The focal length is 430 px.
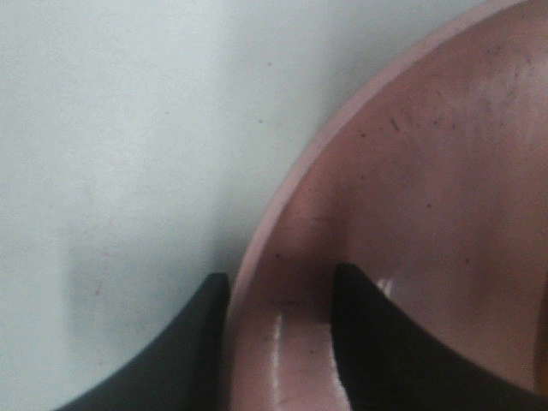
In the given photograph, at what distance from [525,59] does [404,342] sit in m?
0.074

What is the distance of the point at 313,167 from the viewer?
0.105 m

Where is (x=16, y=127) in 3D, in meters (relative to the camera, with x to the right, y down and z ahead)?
(-0.067, -0.016, 0.113)

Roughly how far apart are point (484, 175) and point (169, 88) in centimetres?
8.4

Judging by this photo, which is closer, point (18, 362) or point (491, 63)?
point (491, 63)

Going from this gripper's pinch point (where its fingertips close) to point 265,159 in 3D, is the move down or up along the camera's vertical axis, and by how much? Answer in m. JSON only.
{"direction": "up", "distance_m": 0.040}

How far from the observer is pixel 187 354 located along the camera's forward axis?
0.077 meters

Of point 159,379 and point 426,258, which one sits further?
point 426,258

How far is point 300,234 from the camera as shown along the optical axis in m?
0.107

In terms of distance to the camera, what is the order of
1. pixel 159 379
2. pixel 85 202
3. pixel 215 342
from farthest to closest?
pixel 85 202 > pixel 215 342 > pixel 159 379

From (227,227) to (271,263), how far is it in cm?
1.9

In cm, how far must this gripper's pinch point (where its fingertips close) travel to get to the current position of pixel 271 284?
1.4

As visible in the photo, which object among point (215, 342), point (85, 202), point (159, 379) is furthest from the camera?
point (85, 202)

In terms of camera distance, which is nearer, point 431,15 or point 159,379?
point 159,379

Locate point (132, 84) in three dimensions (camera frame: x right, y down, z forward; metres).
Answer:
(-0.037, -0.028, 0.113)

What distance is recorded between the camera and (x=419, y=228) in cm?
11.1

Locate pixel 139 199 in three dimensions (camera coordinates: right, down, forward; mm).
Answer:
(-37, 3, 118)

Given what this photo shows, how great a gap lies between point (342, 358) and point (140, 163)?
74 millimetres

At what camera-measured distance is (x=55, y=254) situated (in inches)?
4.68

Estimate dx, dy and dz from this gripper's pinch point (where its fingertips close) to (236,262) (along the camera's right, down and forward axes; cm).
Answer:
(-1.1, -1.0, 0.2)

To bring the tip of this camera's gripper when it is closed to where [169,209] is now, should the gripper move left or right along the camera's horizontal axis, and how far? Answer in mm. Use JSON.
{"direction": "left", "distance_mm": 29}

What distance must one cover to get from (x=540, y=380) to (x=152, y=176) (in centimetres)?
12.8

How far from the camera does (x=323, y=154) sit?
10.4 cm

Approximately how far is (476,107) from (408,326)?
0.056 metres

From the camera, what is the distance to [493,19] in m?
0.102

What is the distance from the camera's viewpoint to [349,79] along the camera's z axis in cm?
11.5

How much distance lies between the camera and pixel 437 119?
4.13 inches
